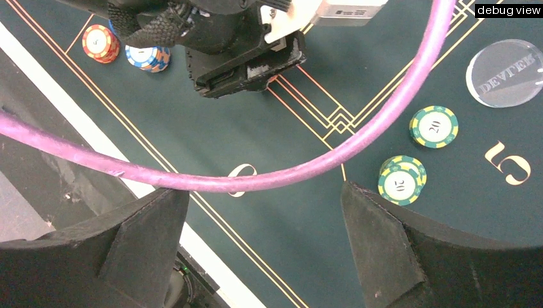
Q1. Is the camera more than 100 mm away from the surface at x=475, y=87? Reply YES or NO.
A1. YES.

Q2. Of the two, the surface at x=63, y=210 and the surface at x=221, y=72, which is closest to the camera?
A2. Should be the surface at x=221, y=72.

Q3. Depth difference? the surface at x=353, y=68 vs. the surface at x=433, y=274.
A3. Around 229 mm, I think.

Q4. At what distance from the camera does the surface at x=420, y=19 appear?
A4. 279 mm or so.

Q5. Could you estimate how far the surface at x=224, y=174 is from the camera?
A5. About 331 mm from the camera.

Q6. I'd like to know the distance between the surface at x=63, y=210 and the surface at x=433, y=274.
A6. 454 mm

